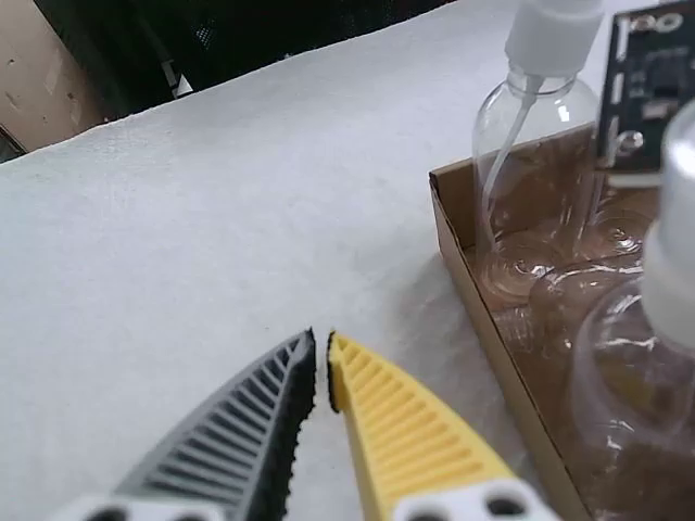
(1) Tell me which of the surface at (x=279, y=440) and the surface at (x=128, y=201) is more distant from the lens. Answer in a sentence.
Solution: As for the surface at (x=279, y=440) and the surface at (x=128, y=201), the farther away is the surface at (x=128, y=201).
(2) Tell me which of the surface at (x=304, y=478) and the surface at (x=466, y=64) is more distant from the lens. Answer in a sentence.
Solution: As for the surface at (x=304, y=478) and the surface at (x=466, y=64), the farther away is the surface at (x=466, y=64).
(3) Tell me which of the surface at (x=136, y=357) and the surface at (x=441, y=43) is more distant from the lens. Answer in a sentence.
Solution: As for the surface at (x=136, y=357) and the surface at (x=441, y=43), the farther away is the surface at (x=441, y=43).
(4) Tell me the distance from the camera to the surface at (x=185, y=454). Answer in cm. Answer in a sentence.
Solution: The camera sees the surface at (x=185, y=454) at a depth of 8.5 cm.
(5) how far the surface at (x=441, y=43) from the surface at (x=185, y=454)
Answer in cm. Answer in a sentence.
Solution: The direct distance between the surface at (x=441, y=43) and the surface at (x=185, y=454) works out to 37.0 cm.
